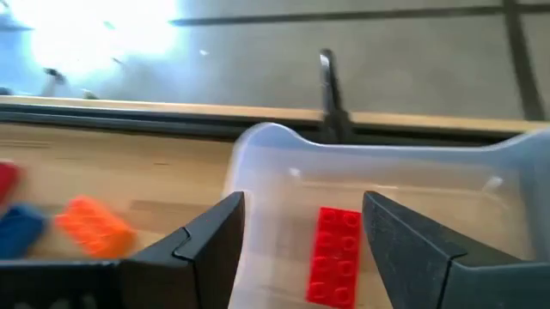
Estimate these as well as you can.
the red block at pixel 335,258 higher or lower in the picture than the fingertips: lower
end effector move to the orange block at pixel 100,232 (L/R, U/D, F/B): 165 millimetres left, 89 millimetres down and 101 millimetres forward
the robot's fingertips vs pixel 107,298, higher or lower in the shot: higher
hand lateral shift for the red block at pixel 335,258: 26 millimetres right
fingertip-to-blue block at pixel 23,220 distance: 289 millimetres
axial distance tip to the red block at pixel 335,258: 54 millimetres
